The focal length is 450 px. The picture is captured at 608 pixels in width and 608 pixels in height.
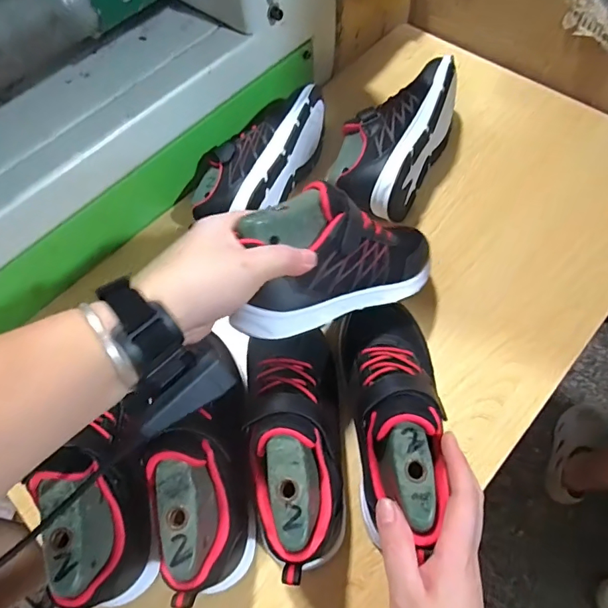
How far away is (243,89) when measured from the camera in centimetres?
54.9

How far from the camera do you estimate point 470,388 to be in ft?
1.477

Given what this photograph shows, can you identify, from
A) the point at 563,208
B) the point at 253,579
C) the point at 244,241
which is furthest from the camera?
the point at 563,208

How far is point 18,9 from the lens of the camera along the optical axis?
1.226ft

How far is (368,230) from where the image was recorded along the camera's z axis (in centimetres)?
38.8

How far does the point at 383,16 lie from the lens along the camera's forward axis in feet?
2.197

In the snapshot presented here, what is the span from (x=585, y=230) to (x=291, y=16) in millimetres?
428

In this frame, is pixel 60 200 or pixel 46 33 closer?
pixel 46 33

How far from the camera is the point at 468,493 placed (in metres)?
0.316

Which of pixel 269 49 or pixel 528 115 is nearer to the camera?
pixel 269 49

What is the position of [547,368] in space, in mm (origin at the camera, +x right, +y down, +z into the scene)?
(244, 64, 447)

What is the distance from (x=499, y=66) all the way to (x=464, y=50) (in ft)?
0.183

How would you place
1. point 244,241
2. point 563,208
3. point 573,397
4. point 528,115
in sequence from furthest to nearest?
point 573,397
point 528,115
point 563,208
point 244,241

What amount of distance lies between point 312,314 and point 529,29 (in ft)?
1.761

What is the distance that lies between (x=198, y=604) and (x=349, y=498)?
152 mm

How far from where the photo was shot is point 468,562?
29.9cm

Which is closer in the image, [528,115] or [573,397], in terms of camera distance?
[528,115]

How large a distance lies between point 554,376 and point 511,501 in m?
0.845

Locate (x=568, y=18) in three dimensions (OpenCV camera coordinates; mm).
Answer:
(332, -359, 561)

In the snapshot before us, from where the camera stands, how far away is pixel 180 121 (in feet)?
1.639

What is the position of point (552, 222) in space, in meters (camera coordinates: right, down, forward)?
(0.295, -0.097, 0.529)

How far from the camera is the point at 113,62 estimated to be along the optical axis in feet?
1.684

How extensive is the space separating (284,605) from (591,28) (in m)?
0.719
